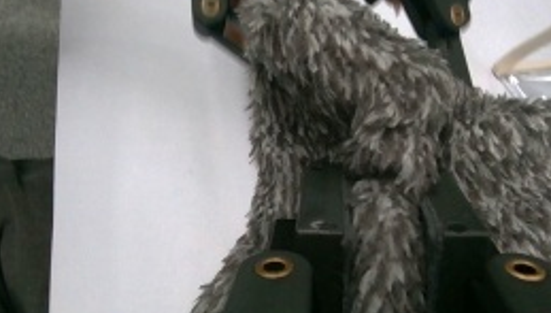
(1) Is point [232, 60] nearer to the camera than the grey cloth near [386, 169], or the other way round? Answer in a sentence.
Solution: When the grey cloth near [386, 169] and point [232, 60] are compared by distance to the camera, the closer is the grey cloth near [386, 169].
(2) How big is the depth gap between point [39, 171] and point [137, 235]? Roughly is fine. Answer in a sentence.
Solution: Relative to the camera, point [39, 171] is deeper than point [137, 235] by 7 inches.
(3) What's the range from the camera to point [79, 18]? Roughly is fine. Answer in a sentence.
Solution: The z-distance from the camera to point [79, 18] is 13 inches.
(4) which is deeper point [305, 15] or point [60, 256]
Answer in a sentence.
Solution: Comparing how far point [305, 15] and point [60, 256] are from the camera, the farther is point [60, 256].
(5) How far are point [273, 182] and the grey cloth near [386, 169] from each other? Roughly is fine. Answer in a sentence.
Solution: The Euclidean distance from point [273, 182] to the grey cloth near [386, 169] measures 1 inch.
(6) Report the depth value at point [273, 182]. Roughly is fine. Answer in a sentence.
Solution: Point [273, 182] sits 4 inches from the camera.
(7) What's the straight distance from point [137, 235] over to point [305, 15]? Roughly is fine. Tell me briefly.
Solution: Straight-line distance, point [137, 235] to point [305, 15]: 7 inches.
